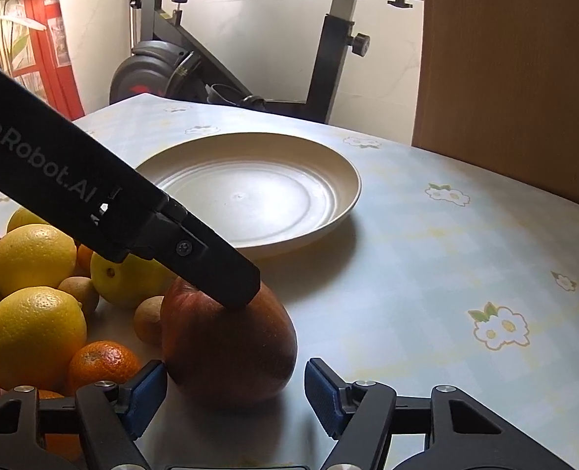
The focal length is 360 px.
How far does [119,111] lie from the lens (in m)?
0.574

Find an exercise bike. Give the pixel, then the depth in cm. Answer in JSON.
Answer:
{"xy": [204, 59], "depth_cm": 92.6}

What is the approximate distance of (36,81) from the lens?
71.7cm

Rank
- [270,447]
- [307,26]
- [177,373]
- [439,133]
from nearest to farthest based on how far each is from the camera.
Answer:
[177,373]
[270,447]
[439,133]
[307,26]

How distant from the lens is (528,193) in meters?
0.357

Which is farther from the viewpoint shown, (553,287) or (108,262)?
(553,287)

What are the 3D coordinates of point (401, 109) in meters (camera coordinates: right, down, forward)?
(0.344, -0.383, 1.034)

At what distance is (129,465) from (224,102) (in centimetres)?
75.8

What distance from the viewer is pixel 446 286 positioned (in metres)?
0.230

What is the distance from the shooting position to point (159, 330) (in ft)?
0.575

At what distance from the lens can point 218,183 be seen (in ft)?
1.069

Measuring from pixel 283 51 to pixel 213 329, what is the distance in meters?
1.168

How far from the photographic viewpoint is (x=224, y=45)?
117.3 centimetres

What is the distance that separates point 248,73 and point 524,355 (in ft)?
4.032

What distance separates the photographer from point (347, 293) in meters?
0.224

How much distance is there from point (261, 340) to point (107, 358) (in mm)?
81

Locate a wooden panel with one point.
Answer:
[525, 59]

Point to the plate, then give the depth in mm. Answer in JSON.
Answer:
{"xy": [332, 202], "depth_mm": 292}

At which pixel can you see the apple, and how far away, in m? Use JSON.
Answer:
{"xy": [229, 355], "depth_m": 0.113}

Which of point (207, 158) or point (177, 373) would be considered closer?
point (177, 373)

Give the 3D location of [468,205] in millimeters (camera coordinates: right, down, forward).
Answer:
(170, -32, 319)
